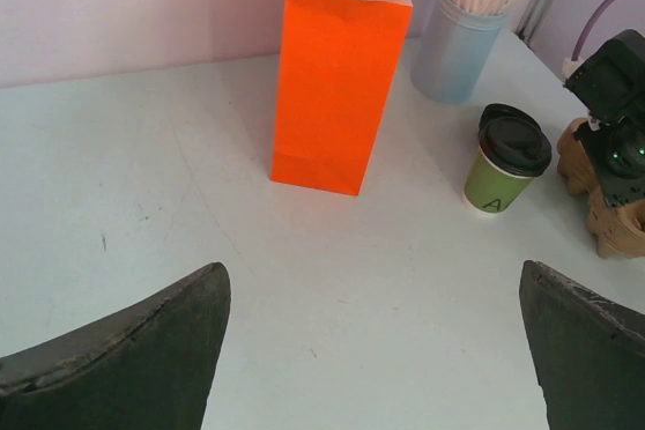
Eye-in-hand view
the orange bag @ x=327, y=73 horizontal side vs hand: left
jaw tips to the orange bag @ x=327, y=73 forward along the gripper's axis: 33.3 cm
